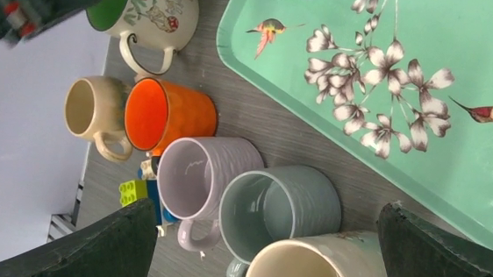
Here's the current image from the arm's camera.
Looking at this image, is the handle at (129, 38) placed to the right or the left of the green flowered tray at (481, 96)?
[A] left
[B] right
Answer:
A
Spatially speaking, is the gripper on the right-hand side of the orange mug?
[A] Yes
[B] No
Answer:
A
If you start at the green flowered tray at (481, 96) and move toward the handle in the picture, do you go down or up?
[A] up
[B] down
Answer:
A
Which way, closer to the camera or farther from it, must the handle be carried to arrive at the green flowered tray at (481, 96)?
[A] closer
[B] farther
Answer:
A
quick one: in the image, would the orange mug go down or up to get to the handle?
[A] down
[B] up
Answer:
B
